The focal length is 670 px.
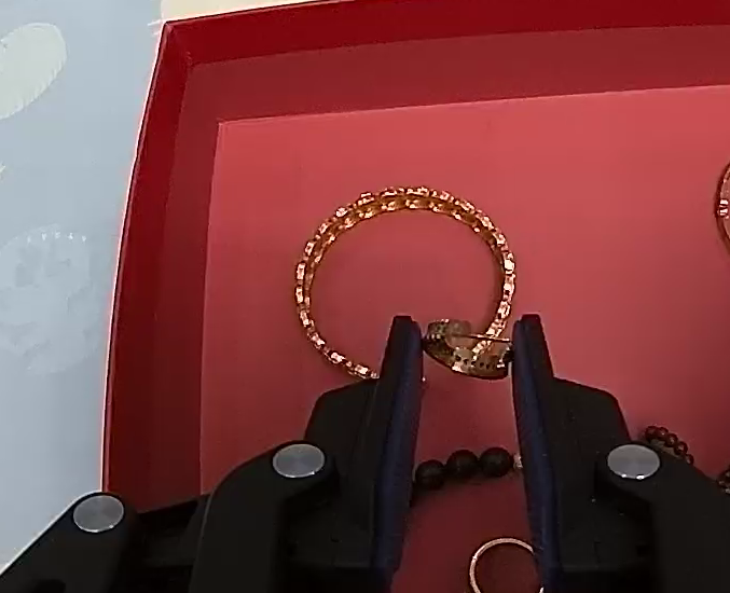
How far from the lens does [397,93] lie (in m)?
0.19

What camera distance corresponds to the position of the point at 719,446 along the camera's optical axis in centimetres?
15.4

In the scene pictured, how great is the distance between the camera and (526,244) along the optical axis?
0.18m

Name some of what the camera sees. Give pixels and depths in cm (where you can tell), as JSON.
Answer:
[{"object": "braided gold bangle", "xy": [404, 281]}, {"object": "small gold ring", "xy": [464, 352]}, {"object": "red box", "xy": [550, 23], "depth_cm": 16.5}]

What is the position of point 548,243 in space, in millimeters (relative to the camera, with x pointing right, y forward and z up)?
(51, 179, 14)

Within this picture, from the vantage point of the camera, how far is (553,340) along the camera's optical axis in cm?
17.1

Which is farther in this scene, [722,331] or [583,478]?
[722,331]

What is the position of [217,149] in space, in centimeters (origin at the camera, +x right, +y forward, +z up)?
(-4.8, 20.4, 4.5)

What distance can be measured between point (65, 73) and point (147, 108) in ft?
0.34

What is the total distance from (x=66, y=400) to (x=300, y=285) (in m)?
0.08

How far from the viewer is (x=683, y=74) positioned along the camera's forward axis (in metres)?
0.18

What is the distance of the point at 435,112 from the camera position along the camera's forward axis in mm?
197

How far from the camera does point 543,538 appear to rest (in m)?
0.08

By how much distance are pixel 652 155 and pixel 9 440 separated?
0.22 m

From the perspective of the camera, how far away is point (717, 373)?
6.31 inches

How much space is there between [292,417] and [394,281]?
1.82 inches

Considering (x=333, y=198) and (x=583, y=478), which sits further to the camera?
(x=333, y=198)

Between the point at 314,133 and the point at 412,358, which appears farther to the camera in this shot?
the point at 314,133
